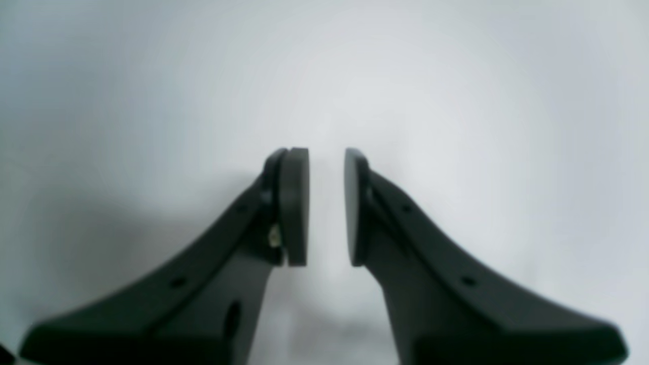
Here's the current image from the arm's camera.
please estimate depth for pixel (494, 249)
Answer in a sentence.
Its depth is about 15.4cm.
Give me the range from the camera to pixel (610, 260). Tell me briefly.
Close to 14.7cm.
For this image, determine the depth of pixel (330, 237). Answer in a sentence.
It's about 15.8cm away.
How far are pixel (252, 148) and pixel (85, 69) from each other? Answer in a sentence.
My estimate is 13.8cm.
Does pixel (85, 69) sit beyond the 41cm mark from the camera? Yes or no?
no
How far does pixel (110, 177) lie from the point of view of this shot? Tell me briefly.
Approximately 17.1cm.
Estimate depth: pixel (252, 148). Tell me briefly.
Close to 17.3cm.
